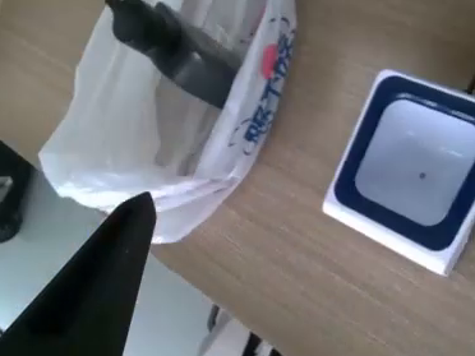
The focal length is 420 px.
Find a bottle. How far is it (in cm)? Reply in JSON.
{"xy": [190, 59], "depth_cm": 32.8}
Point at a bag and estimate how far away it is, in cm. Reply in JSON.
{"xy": [143, 139], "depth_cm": 42.5}
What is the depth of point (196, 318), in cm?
130.3
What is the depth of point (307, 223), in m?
0.361
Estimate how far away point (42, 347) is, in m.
0.075
